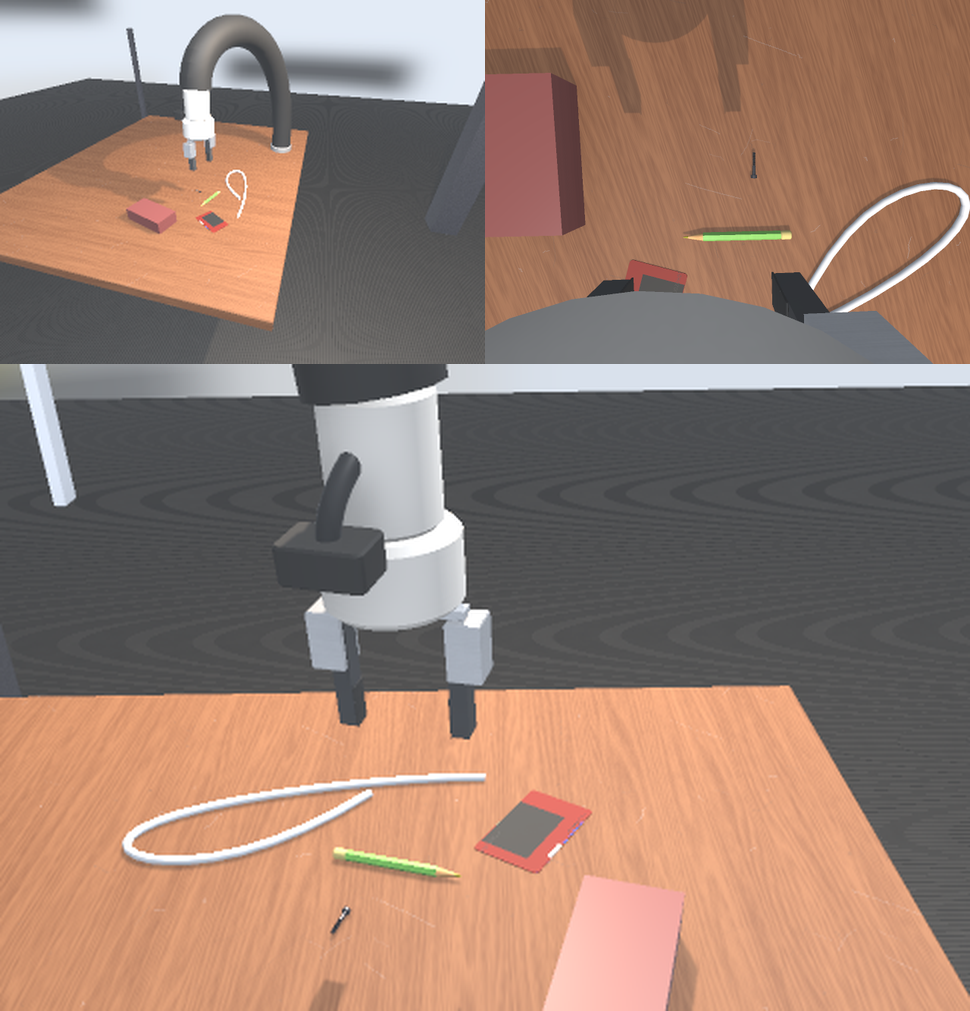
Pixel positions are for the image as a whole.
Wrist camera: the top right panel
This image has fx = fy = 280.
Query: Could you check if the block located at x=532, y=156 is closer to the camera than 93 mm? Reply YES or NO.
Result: NO
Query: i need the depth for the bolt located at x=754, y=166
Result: 243 mm
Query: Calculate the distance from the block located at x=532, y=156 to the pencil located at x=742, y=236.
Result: 177 mm
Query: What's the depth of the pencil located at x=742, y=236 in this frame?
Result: 245 mm
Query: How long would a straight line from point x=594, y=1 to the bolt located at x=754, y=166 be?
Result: 195 mm
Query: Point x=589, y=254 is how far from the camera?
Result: 254 mm
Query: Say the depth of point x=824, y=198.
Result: 250 mm
